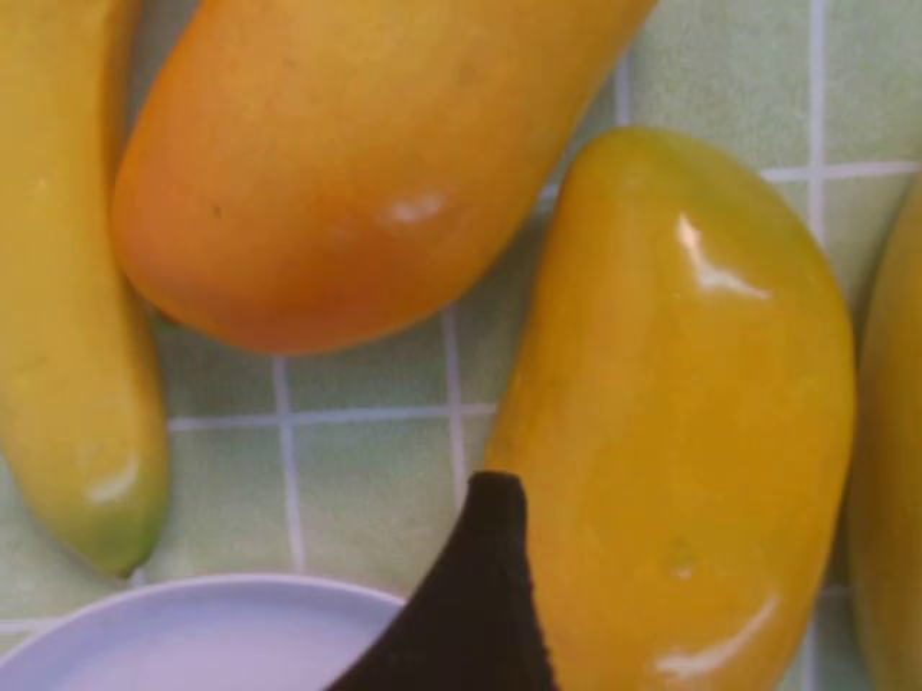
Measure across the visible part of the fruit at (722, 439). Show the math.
Real size ≈ 6.3 cm
Edge pixels: (510, 379), (844, 474)
Size in the image = √((844 - 510)² + (474 - 379)²) = 347 px
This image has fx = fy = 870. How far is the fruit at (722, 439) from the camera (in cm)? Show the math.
Depth = focal length × real size / size in the image = 870 × 6.3 / 347 = 15.8 cm
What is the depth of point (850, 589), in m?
0.202
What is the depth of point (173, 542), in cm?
21.1
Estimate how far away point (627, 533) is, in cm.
15.3
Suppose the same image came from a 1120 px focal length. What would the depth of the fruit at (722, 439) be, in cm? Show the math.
Depth = focal length × real size / size in the image = 1120 × 6.3 / 347 = 20.3 cm
